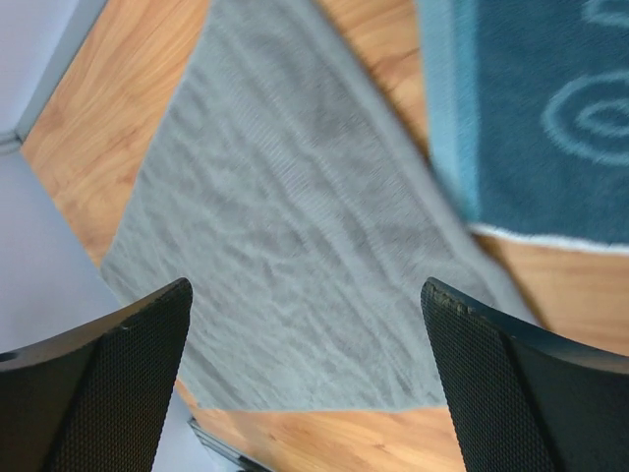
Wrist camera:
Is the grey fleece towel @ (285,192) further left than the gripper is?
Yep

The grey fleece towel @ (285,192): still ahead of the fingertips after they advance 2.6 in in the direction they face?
Yep

